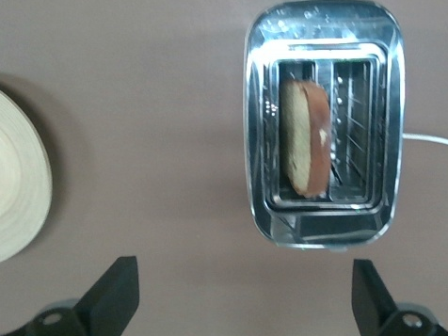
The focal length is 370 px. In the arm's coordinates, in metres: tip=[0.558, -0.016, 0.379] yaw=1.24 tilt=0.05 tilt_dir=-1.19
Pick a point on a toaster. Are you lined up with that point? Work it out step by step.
Toaster: at (339, 43)
Going straight down, the gripper lands at: (268, 164)
Error right in the picture ≈ 0.069 m
Error up in the picture ≈ 0.117 m
Picture right, in the arm's axes = (cos(yaw), sin(yaw)) = (cos(1.24), sin(1.24)) = (0.325, 0.946)
Picture up, in the arm's axes = (-sin(yaw), cos(yaw)) = (-0.946, 0.325)
Move = error right * picture right + error up * picture up = 0.069 * (0.325, 0.946) + 0.117 * (-0.946, 0.325) = (-0.088, 0.103) m
New position = tip + move = (0.558, -0.016) + (-0.088, 0.103) = (0.470, 0.087) m
Distance to move = sqrt((-0.088)^2 + 0.103^2) = 0.135 m
Lined up (within 0.02 m)? 0.135 >= 0.02, so no
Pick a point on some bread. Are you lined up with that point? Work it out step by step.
Bread: at (305, 120)
Going straight down, the gripper lands at: (268, 164)
Error right in the picture ≈ 0.035 m
Error up in the picture ≈ 0.049 m
Picture right, in the arm's axes = (cos(yaw), sin(yaw)) = (cos(1.24), sin(1.24)) = (0.325, 0.946)
Picture up, in the arm's axes = (-sin(yaw), cos(yaw)) = (-0.946, 0.325)
Move = error right * picture right + error up * picture up = 0.035 * (0.325, 0.946) + 0.049 * (-0.946, 0.325) = (-0.035, 0.049) m
New position = tip + move = (0.558, -0.016) + (-0.035, 0.049) = (0.523, 0.033) m
Distance to move = sqrt((-0.035)^2 + 0.049^2) = 0.060 m
Lined up (within 0.02 m)? 0.060 >= 0.02, so no
